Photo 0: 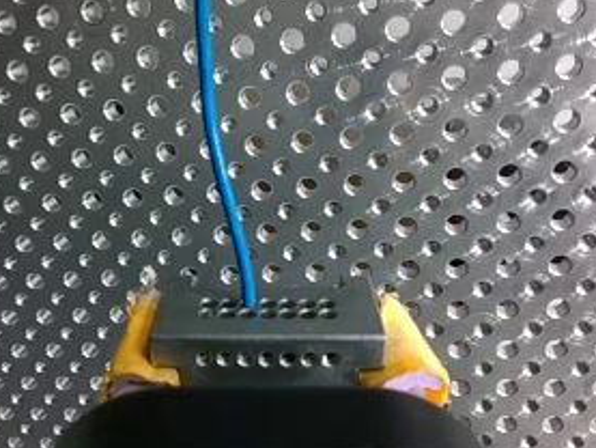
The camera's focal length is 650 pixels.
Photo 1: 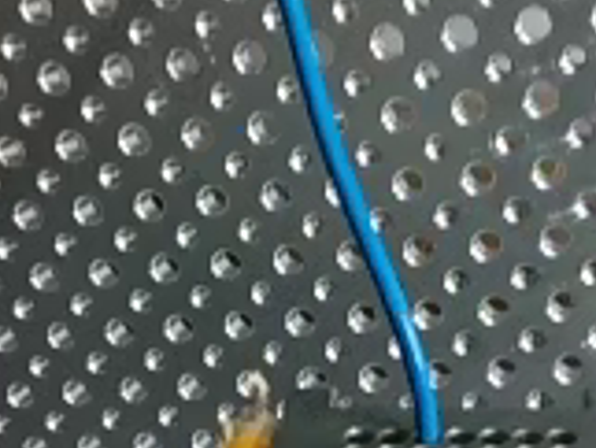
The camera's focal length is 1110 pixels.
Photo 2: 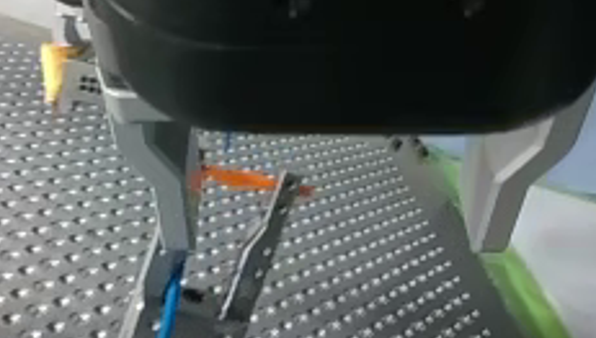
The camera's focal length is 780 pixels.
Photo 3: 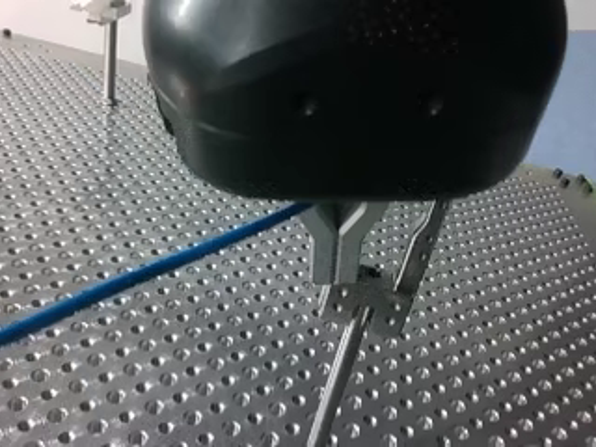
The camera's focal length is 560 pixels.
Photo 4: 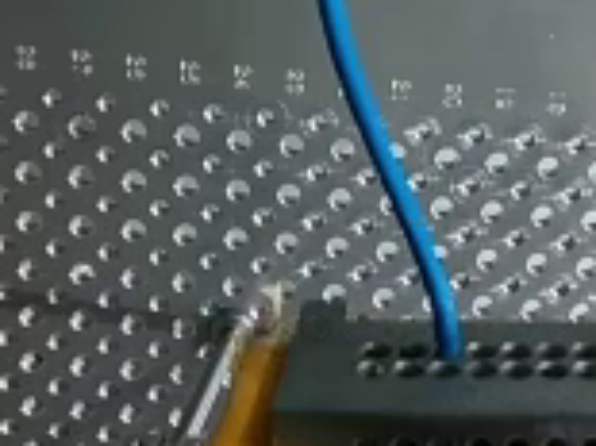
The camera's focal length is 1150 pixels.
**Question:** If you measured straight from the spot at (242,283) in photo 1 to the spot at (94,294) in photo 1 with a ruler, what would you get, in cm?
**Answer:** 5 cm

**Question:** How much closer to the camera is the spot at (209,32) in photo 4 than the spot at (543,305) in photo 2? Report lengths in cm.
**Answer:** 13 cm

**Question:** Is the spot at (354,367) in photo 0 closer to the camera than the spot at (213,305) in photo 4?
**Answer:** Yep

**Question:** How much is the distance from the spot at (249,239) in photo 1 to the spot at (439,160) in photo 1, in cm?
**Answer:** 6 cm

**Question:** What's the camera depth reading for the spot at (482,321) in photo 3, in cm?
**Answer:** 41 cm

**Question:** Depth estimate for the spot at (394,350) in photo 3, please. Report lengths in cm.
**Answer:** 36 cm

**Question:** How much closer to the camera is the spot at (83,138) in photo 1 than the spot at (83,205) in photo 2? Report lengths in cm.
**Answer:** 13 cm

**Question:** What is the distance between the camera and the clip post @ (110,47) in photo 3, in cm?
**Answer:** 59 cm

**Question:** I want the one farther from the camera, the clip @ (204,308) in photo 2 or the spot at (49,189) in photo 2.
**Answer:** The spot at (49,189) in photo 2

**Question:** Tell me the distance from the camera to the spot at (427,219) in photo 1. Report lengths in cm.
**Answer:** 32 cm

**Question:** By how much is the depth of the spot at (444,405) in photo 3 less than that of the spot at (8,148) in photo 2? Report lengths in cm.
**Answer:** 17 cm

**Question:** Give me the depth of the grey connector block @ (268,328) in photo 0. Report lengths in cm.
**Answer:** 11 cm

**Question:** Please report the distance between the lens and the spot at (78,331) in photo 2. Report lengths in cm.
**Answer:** 36 cm

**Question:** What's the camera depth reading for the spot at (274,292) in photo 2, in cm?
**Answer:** 45 cm

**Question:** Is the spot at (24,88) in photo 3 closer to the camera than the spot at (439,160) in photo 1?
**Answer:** Nope

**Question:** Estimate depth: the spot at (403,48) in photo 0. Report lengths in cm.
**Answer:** 25 cm

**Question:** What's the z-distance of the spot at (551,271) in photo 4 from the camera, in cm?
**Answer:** 45 cm

